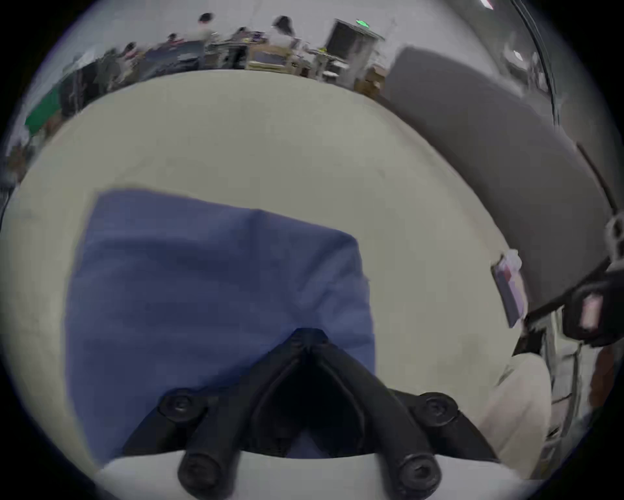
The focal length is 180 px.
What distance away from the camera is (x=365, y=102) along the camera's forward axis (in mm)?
701

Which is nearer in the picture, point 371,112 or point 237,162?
point 237,162

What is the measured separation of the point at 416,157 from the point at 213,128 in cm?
48.7

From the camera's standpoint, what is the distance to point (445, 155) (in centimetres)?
60.3

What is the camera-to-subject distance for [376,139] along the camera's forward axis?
1.252 feet

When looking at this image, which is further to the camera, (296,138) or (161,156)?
(296,138)

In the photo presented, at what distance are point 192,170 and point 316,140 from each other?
0.667ft

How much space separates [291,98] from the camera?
40.1 cm

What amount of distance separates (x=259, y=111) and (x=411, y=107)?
884 mm

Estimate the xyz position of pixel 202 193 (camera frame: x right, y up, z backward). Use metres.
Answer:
(-0.112, 0.059, -0.162)

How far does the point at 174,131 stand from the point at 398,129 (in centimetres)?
68.9

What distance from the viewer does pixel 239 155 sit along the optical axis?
207 millimetres

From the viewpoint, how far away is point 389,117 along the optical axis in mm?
626

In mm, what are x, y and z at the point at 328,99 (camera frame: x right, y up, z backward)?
(57, 519, -496)

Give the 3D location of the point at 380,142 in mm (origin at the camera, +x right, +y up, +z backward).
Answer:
(164, 259, -374)

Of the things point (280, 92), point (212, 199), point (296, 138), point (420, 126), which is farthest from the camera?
point (420, 126)

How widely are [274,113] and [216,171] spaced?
0.23 meters

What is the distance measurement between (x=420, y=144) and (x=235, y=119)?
626 mm

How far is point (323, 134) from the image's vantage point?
30.1cm

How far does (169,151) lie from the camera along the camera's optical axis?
7.08 inches

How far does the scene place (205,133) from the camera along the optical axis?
0.22 m

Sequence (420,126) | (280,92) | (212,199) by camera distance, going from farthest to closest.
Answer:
(420,126), (280,92), (212,199)
